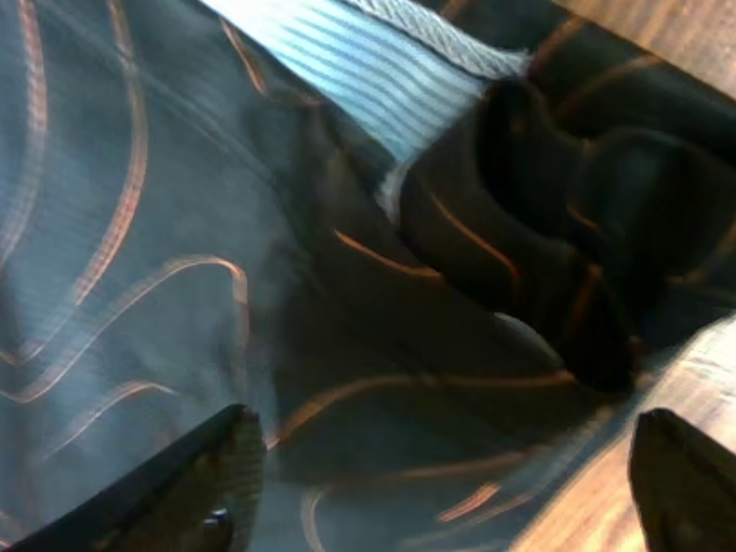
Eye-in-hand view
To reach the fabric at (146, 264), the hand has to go left.
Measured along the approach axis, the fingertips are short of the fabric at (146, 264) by 3.2 centimetres.
